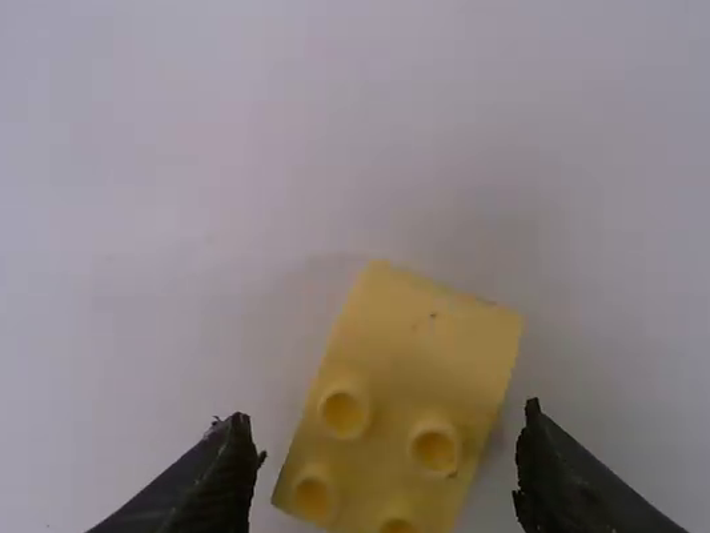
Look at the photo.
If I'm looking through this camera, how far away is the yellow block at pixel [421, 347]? 87 millimetres
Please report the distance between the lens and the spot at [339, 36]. 109 millimetres
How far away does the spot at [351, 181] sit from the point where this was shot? 111 millimetres
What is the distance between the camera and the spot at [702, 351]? 97 millimetres
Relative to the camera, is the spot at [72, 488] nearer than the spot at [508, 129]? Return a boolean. false
